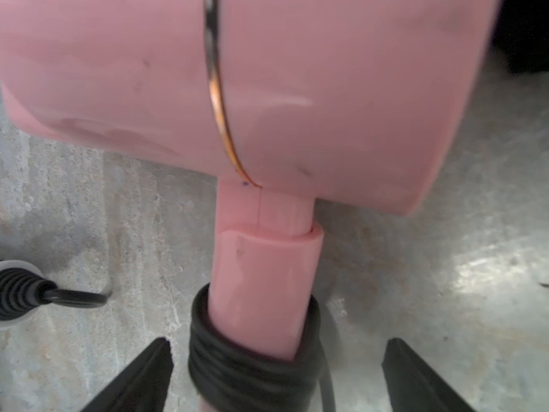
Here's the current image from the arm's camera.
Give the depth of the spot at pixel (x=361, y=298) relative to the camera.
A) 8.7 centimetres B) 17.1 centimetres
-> A
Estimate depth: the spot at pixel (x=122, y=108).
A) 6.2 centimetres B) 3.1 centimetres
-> A
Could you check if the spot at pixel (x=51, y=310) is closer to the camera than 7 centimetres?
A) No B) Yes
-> A
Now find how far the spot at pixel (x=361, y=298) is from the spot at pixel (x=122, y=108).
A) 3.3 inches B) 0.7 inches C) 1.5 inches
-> A
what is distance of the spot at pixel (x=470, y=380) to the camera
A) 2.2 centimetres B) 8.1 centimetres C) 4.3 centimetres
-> B
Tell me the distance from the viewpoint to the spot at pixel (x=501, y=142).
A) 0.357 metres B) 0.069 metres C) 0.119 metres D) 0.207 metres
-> B
